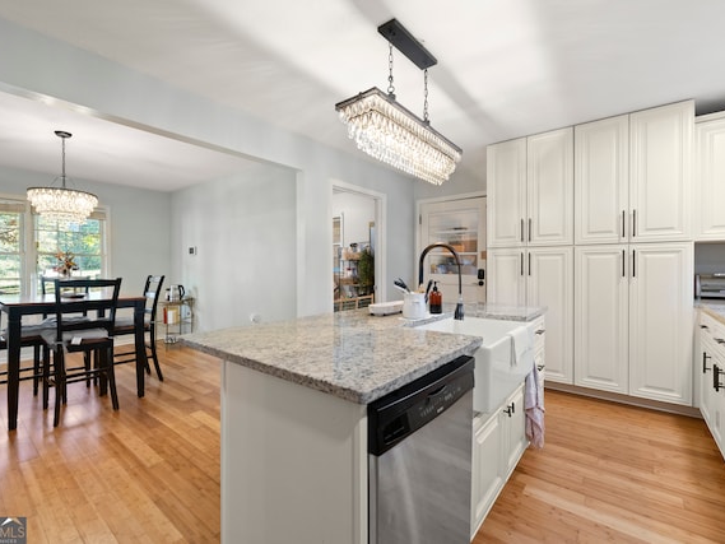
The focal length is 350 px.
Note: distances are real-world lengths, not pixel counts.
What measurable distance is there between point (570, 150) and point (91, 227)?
5951 millimetres

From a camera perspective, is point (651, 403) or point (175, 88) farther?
point (651, 403)

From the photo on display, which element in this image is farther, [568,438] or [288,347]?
[568,438]

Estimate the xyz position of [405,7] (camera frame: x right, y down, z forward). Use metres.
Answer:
(0.20, -1.26, 1.66)

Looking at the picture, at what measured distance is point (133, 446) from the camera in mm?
2194

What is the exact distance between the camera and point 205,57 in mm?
2026

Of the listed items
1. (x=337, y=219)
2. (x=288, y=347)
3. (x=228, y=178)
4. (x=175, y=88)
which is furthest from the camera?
(x=337, y=219)

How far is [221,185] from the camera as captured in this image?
4826 millimetres

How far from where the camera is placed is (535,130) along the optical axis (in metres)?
3.17

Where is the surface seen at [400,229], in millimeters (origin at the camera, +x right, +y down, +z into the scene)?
(497, -559, 4630)

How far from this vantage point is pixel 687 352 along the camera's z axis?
8.71 feet

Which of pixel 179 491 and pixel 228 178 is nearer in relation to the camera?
pixel 179 491

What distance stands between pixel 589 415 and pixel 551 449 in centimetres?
74

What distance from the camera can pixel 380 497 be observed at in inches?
34.0

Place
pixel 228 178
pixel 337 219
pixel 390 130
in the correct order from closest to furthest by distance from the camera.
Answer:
1. pixel 390 130
2. pixel 228 178
3. pixel 337 219

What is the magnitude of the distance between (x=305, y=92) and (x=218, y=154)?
1.82 meters

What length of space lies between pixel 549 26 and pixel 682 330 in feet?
7.80

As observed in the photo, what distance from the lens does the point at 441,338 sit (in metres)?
1.32

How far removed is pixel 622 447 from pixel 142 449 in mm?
3048

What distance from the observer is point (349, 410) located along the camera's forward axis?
84 centimetres

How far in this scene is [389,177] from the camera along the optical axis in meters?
4.41

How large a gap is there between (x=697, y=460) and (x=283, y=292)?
3586 millimetres

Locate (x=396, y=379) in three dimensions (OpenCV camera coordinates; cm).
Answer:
(8, 27, 87)
